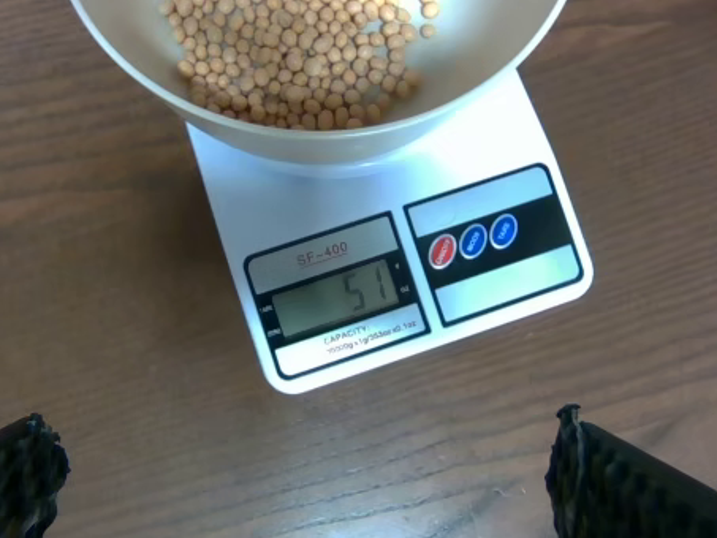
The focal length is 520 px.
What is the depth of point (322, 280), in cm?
22.0
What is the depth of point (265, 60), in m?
0.208
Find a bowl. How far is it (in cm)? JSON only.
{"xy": [496, 21], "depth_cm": 19.6}
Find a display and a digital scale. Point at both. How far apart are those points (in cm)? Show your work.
Display: pixel (352, 293), depth ≈ 22.0 cm
Digital scale: pixel (396, 252), depth ≈ 22.2 cm
Offset in the image plane ≈ 2.6 cm
Depth offset = 22.2 − 22.0 = 0.2 cm
Distance = √(offset in the image plane² + depth offset²) = √(2.6² + 0.2²) = 2.6 cm
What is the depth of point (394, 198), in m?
0.224
